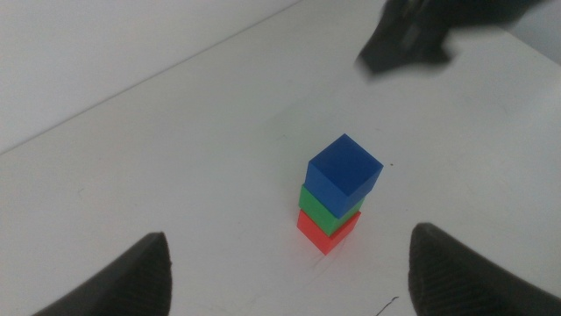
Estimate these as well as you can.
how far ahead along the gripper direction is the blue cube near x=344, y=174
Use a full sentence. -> Measured along the approach axis, the fingertips are short of the blue cube near x=344, y=174 by 229 millimetres.
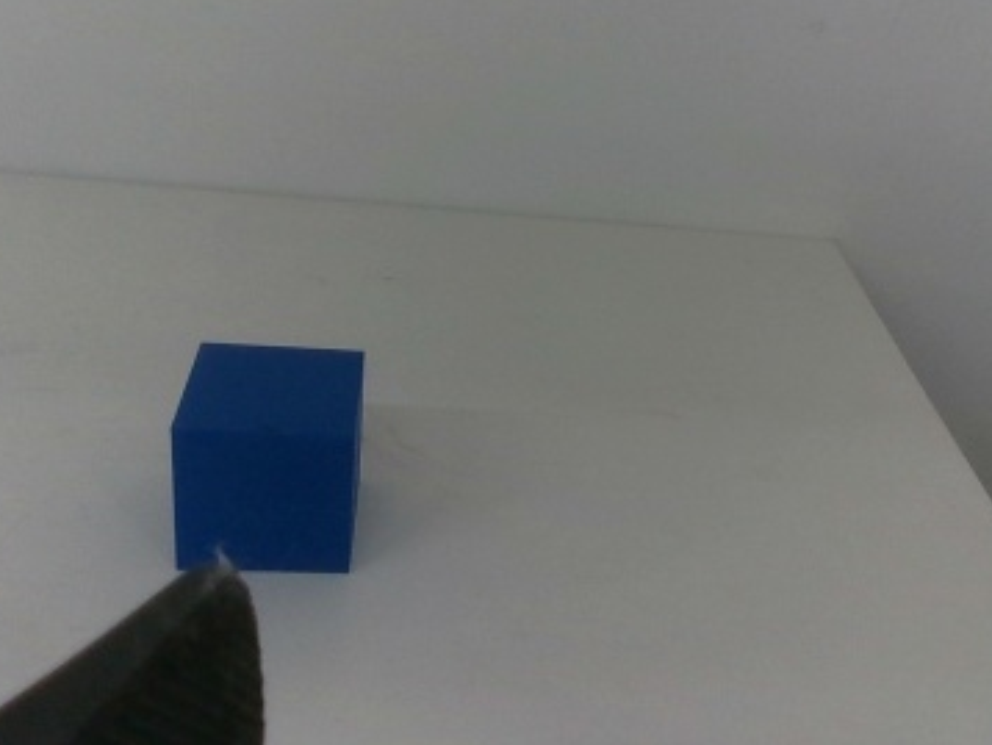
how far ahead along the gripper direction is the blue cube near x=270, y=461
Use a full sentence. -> Measured along the approach axis, the fingertips are short of the blue cube near x=270, y=461 by 226 millimetres.
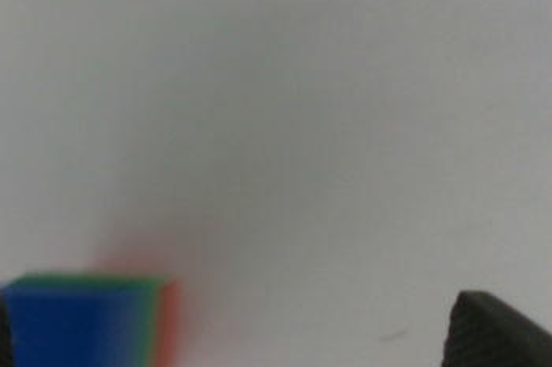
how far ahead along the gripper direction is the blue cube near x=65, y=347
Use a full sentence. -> Measured along the approach axis, the fingertips are short of the blue cube near x=65, y=347 by 99 millimetres.
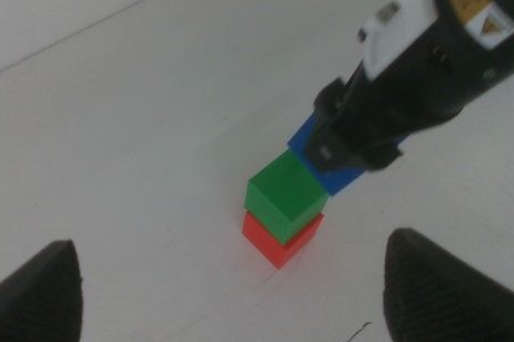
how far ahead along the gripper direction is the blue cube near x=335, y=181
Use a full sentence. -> Measured along the approach axis, the fingertips are short of the blue cube near x=335, y=181 by 201 millimetres.
